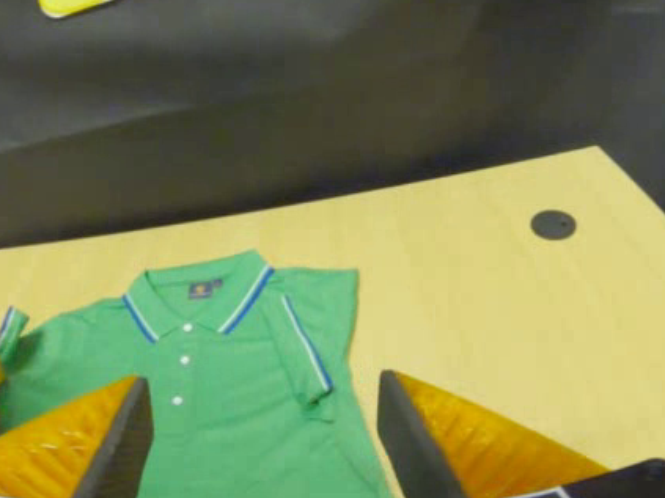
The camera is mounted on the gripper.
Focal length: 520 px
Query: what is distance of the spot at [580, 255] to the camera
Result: Around 50.3 centimeters.
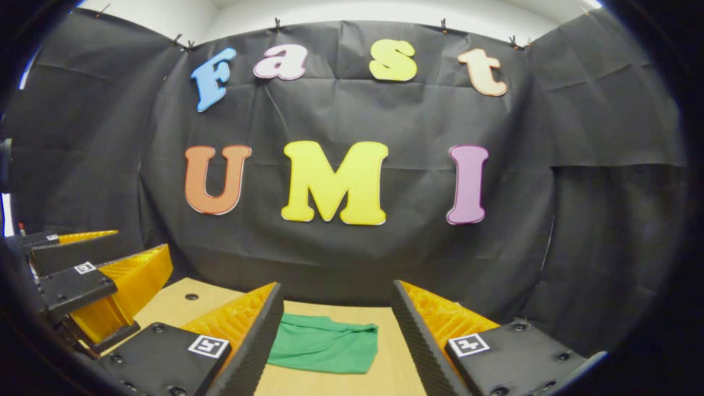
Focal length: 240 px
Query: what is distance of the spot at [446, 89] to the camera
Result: Around 82.6 centimeters.
